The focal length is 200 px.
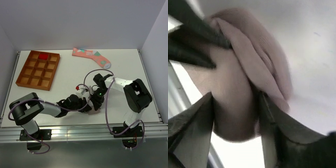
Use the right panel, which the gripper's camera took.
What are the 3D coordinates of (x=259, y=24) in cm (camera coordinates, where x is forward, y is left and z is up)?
(12.9, -0.5, 3.8)

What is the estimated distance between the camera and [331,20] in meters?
0.107

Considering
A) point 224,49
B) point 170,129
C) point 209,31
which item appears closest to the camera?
point 170,129

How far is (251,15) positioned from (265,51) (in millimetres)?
26

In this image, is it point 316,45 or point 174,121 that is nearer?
point 174,121

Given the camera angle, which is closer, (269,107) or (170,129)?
(170,129)

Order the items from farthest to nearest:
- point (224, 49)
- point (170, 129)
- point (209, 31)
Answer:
point (224, 49) > point (209, 31) > point (170, 129)

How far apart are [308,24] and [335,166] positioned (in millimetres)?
94

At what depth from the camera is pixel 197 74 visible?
0.139 m

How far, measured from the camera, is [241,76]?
0.420 feet

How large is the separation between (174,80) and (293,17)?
6.41 inches

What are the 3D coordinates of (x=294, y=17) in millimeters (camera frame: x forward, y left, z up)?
(116, -25, 39)

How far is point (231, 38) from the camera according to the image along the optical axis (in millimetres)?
124

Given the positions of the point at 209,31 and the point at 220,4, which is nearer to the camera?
the point at 209,31

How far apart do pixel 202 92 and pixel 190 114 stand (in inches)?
1.78

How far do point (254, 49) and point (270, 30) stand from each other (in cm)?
1.7

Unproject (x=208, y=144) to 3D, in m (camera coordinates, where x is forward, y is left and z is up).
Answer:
(0.129, 0.028, -0.038)

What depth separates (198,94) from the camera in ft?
0.705

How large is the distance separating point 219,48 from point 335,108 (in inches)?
3.32

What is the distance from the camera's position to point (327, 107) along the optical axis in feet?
0.452

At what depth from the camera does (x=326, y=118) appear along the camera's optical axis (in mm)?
143

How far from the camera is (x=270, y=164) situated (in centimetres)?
9.5

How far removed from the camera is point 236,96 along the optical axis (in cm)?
13.0
